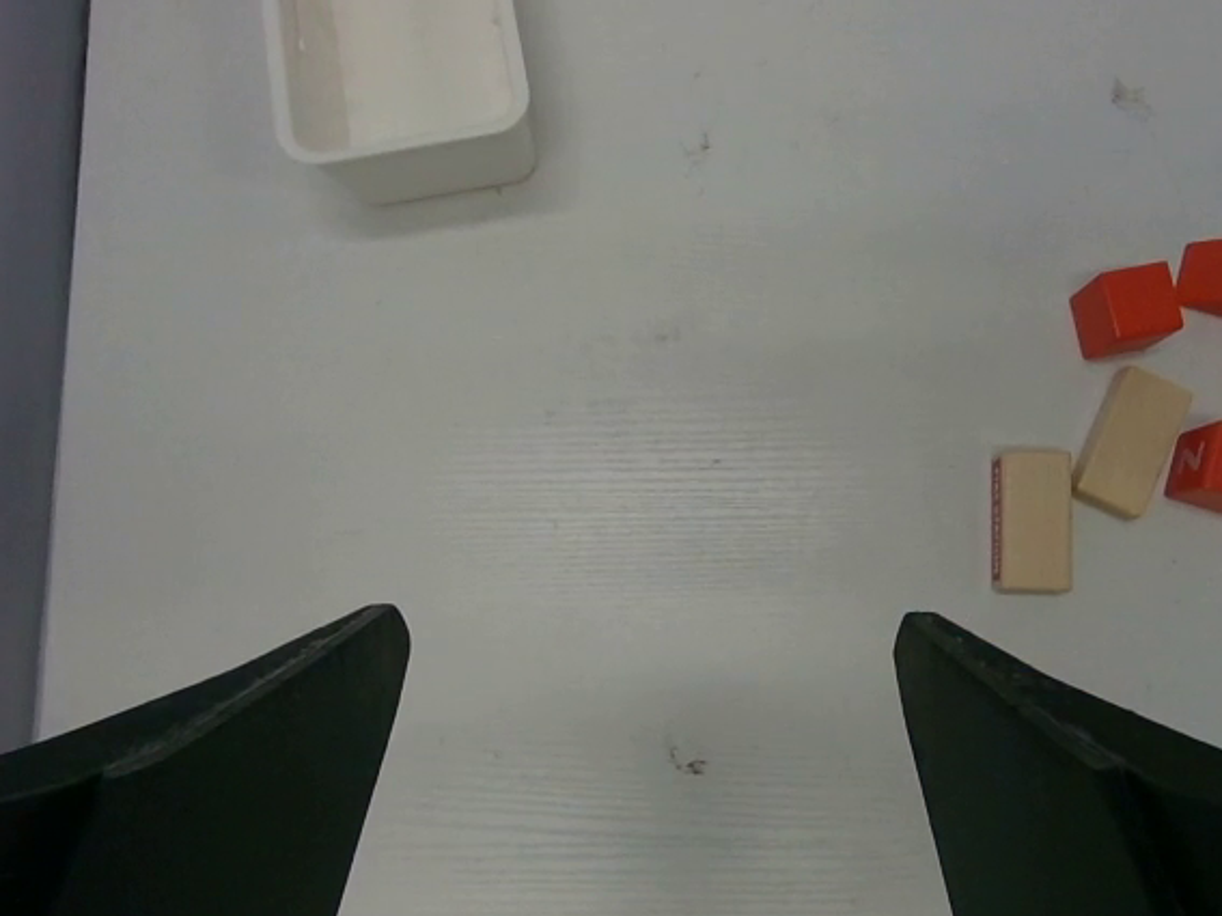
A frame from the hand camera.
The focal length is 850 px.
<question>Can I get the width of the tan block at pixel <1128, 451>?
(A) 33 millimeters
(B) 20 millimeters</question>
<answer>(A)</answer>
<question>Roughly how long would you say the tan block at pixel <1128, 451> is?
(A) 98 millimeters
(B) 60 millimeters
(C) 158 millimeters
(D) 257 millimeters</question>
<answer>(B)</answer>
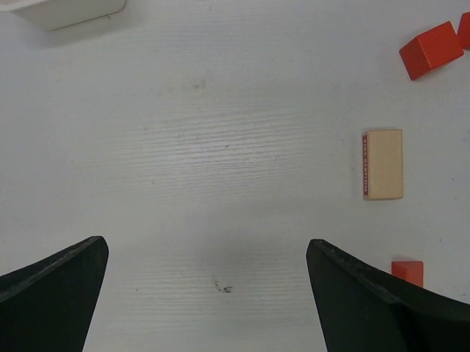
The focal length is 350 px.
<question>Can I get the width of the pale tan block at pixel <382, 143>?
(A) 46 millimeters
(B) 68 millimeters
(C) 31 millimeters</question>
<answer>(C)</answer>
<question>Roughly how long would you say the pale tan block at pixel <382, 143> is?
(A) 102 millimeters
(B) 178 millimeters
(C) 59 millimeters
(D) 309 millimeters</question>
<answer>(C)</answer>
